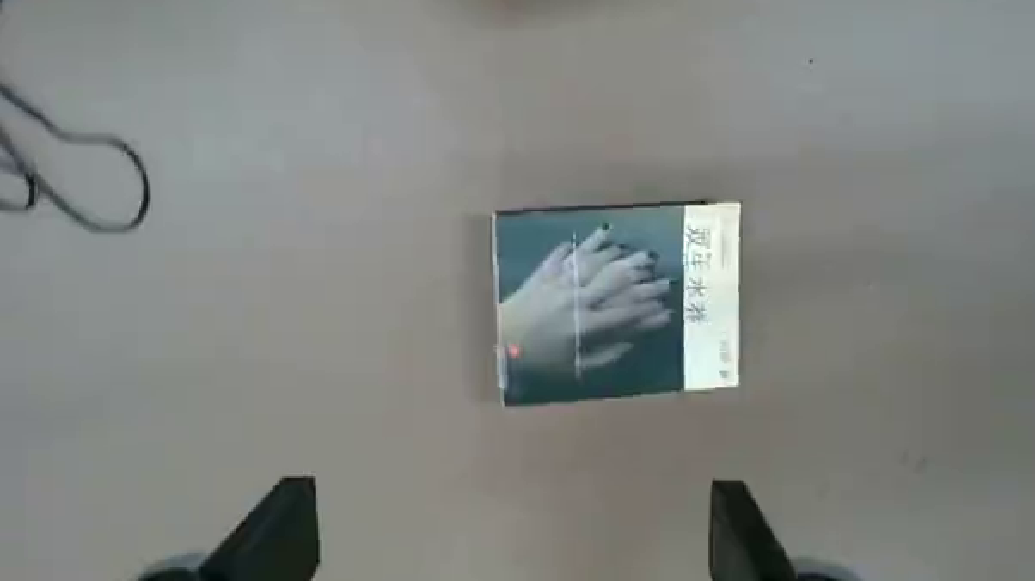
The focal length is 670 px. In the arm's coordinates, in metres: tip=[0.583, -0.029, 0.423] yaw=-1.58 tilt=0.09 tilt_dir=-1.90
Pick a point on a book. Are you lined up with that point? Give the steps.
Book: at (618, 303)
Going straight down, the gripper lands at: (509, 262)
Error right in the image ≈ 0.090 m
Error up in the image ≈ -0.037 m
Image right, in the arm's axes = (cos(yaw), sin(yaw)) = (cos(-1.58), sin(-1.58)) = (-0.009, -1.000)
Image up, in the arm's axes = (-sin(yaw), cos(yaw)) = (1.000, -0.009)
Move = error right · image right + error up · image up = 0.090 · (-0.009, -1.000) + (-0.037) · (1.000, -0.009) = (-0.038, -0.090) m
New position = tip + move = (0.583, -0.029) + (-0.038, -0.090) = (0.545, -0.119) m
Distance to move = √((-0.038)² + (-0.090)²) = 0.098 m
Lined up (within 0.02 m)? 0.098 ≥ 0.02, so no
